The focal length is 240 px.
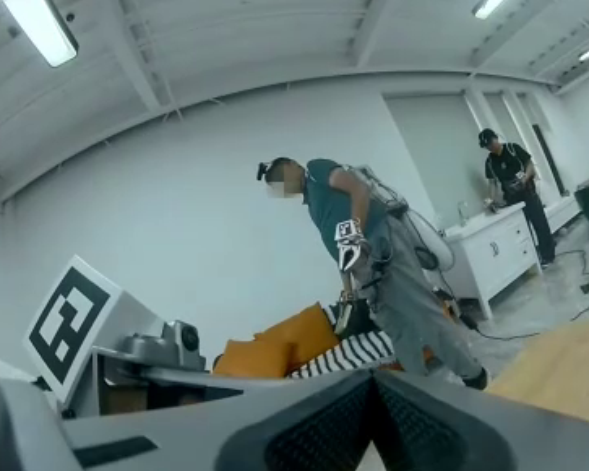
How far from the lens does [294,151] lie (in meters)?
2.219

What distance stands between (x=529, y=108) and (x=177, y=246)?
18.333ft

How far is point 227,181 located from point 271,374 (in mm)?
1548

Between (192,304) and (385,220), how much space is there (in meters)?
1.647

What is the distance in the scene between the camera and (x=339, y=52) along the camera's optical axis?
7.236ft

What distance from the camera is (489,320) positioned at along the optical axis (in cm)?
150.8

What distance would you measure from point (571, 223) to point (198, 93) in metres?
5.205

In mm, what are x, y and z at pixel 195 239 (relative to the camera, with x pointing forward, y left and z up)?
(2062, 814, -29)

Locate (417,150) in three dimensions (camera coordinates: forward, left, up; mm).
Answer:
(2364, -1298, 969)

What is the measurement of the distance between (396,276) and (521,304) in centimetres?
151.2

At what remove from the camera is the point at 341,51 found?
2.191m

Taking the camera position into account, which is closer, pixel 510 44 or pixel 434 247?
pixel 434 247

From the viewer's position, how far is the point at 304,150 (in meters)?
2.227

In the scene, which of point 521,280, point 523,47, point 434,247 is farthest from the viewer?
point 523,47

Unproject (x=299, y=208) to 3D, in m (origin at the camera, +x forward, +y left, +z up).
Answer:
(2.126, -0.037, 0.229)

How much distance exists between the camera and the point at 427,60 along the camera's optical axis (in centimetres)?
233.7

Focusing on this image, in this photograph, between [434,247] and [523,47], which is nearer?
[434,247]

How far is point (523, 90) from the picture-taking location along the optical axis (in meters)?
2.655

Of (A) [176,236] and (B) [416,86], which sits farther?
(B) [416,86]

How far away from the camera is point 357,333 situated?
177.1 centimetres

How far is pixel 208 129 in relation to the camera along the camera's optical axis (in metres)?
2.230

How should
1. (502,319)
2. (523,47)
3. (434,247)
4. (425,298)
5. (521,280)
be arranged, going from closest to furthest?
1. (425,298)
2. (434,247)
3. (502,319)
4. (521,280)
5. (523,47)

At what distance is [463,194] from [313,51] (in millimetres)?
2212
